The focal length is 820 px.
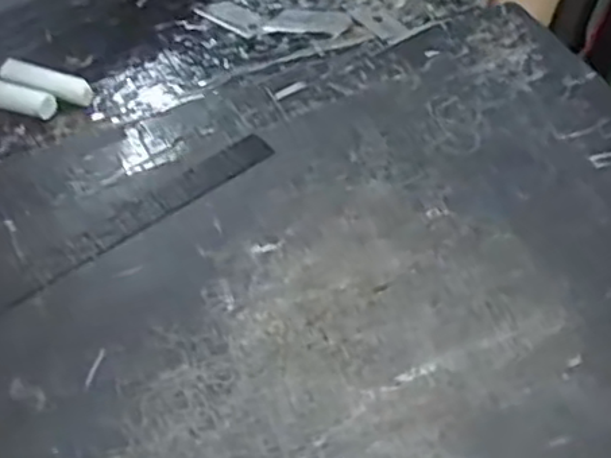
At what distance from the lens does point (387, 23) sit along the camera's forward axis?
0.419 metres

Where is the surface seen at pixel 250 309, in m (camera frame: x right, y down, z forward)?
(-0.019, 0.028, 0.286)

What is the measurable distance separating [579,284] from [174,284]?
144 mm

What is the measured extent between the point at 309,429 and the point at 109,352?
2.83 inches

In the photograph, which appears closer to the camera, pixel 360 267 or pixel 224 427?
pixel 224 427

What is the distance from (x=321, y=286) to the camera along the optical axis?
0.962ft

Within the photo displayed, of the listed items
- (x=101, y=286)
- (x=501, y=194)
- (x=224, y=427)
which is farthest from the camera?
(x=501, y=194)

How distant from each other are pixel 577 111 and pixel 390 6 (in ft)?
0.403

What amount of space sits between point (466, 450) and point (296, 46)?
0.230 metres

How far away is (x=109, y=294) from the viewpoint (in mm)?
290

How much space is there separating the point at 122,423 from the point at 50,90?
0.185 meters

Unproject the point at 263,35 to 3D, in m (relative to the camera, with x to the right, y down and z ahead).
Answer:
(-0.021, -0.099, 0.417)

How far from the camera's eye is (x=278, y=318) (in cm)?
28.5

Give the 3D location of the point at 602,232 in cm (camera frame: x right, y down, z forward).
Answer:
(11.1, 0.1, 31.2)

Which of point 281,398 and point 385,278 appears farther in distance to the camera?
point 385,278

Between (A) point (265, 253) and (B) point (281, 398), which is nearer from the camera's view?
(B) point (281, 398)

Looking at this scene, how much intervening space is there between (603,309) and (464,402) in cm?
6.4

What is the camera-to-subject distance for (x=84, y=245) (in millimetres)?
301

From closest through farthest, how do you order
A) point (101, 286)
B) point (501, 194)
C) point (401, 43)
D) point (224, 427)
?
point (224, 427) → point (101, 286) → point (501, 194) → point (401, 43)

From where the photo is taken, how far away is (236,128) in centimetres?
34.2

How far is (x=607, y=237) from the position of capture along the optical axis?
1.018 ft

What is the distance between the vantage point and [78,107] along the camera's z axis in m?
0.382

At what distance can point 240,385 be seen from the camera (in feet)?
0.874
